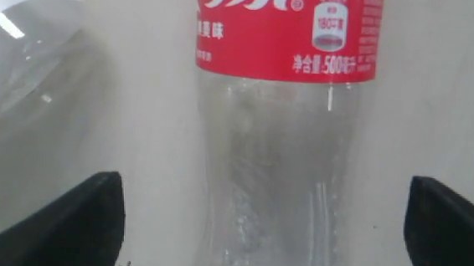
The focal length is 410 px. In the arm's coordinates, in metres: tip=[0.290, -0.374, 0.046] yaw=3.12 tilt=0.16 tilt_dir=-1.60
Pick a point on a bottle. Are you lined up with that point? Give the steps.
Bottle: pixel (280, 122)
Spot straight below the gripper: (269, 138)
Error right in the picture ≈ 0.004 m
Error up in the picture ≈ 0.007 m
Picture right, in the arm's axes = (cos(yaw), sin(yaw)) = (cos(3.12), sin(3.12)) = (-1.000, 0.022)
Picture up, in the arm's axes = (-sin(yaw), cos(yaw)) = (-0.022, -1.000)
Move = error right × picture right + error up × picture up = 0.004 × (-1.000, 0.022) + 0.007 × (-0.022, -1.000) = (-0.004, -0.007) m
Goal = tip + move = (0.290, -0.374) + (-0.004, -0.007) = (0.286, -0.381) m
Distance to move = √((-0.004)² + (-0.007)²) = 0.008 m
Lined up (within 0.02 m)? 0.008 < 0.02, so yes
